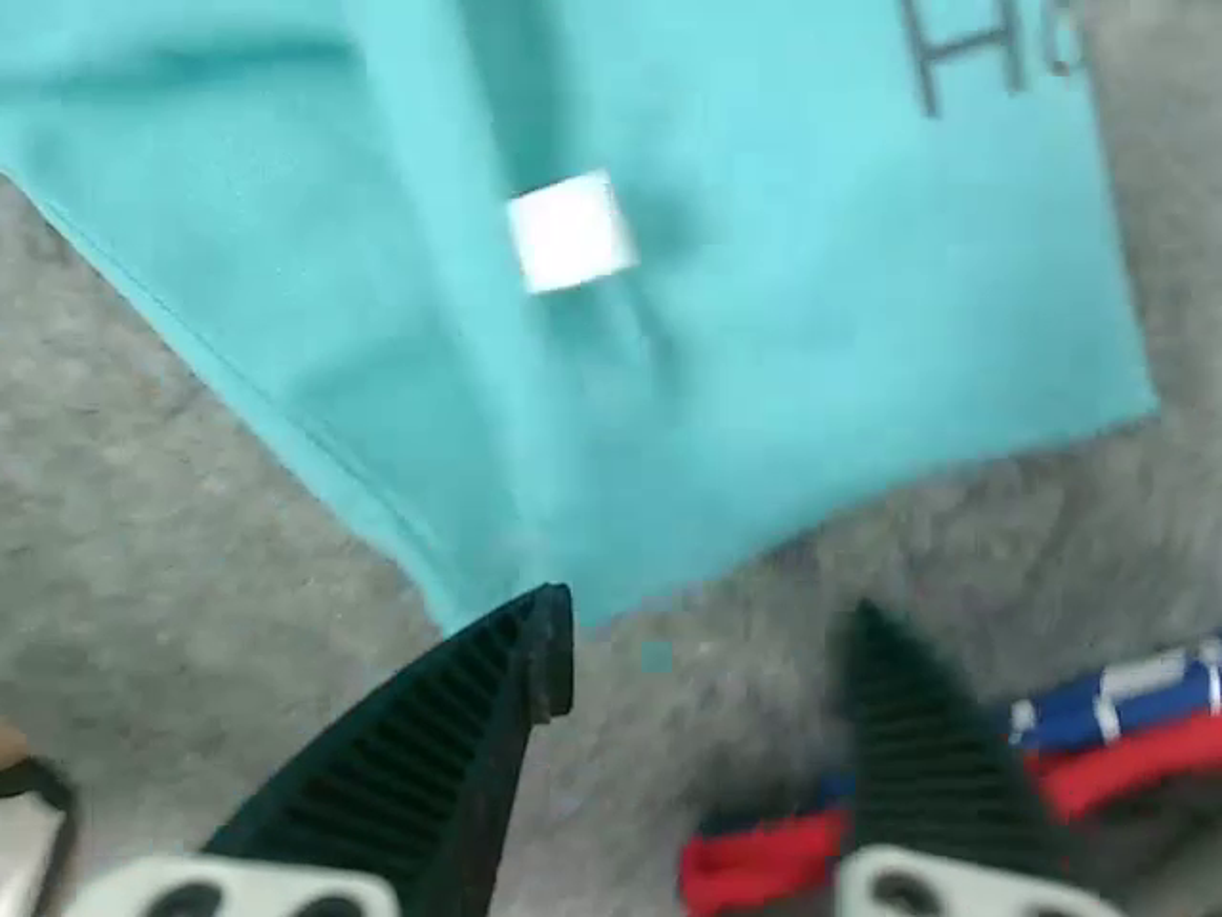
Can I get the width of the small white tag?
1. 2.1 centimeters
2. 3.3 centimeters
1.
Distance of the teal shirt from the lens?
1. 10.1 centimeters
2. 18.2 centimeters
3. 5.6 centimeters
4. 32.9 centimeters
2.
